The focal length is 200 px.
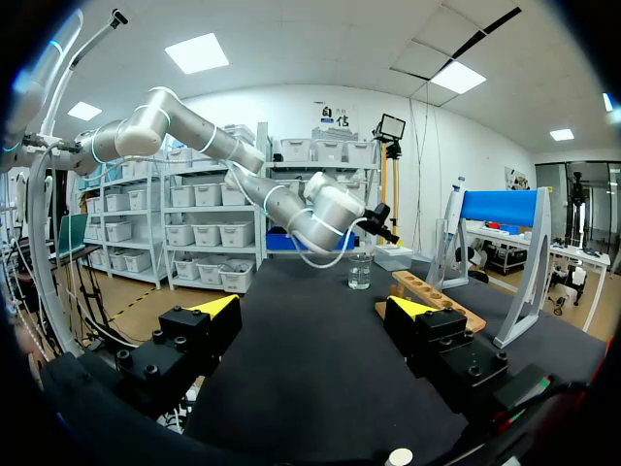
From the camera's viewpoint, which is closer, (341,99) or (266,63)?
(266,63)

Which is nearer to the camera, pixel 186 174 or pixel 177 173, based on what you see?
pixel 177 173

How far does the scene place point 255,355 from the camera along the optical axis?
26.2 centimetres

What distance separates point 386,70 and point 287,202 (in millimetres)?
2393

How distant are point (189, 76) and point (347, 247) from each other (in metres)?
2.83

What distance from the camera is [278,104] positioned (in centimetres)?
230.2

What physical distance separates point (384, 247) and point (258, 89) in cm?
266.3

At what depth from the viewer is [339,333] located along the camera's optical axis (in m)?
0.33

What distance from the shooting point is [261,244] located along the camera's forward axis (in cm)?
194.2

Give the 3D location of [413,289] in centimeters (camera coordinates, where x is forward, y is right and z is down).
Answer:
(31.2, 17.1, 10.9)

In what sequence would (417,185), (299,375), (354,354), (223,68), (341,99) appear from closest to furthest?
1. (299,375)
2. (354,354)
3. (223,68)
4. (341,99)
5. (417,185)

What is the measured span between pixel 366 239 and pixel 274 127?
1.79m

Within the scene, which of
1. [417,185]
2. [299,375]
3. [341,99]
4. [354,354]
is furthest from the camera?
[417,185]

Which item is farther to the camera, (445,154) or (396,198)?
(445,154)

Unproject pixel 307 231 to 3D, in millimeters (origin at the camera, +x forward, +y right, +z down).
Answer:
(545, -20, 13)

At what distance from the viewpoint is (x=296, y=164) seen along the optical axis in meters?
1.88

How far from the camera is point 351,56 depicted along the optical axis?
1.65 meters

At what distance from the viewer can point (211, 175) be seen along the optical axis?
2262 millimetres

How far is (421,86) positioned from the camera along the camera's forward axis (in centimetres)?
201.2

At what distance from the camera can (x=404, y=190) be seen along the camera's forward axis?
2.52 meters

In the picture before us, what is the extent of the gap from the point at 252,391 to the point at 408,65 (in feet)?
9.14

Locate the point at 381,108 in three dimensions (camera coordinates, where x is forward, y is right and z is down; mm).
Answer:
(2389, 933, -1642)

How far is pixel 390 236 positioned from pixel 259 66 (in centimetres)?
241.4
